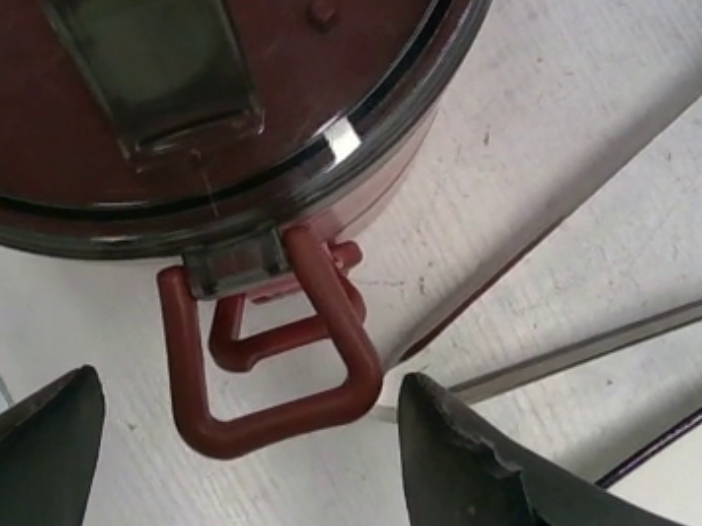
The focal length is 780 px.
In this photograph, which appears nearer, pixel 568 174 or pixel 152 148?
pixel 152 148

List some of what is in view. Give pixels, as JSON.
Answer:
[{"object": "red clasps", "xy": [271, 361]}]

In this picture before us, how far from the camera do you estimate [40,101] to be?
0.133 m

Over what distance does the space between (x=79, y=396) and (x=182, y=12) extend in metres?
0.067

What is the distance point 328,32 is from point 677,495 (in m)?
0.208

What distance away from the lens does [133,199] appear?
0.430 ft

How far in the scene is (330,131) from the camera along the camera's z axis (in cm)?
13.3

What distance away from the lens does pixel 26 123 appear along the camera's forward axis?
13.3cm

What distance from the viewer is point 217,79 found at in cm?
12.2

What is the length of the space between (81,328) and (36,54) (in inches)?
6.57

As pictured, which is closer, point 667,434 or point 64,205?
point 64,205

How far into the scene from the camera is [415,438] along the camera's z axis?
139 millimetres

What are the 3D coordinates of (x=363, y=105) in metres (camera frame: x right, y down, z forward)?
(0.002, -0.027, 0.134)

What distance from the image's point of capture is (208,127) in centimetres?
12.8

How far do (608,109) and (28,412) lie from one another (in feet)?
0.776

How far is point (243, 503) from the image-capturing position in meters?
0.279

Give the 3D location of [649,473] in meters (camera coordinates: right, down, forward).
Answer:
(0.099, 0.071, 0.263)
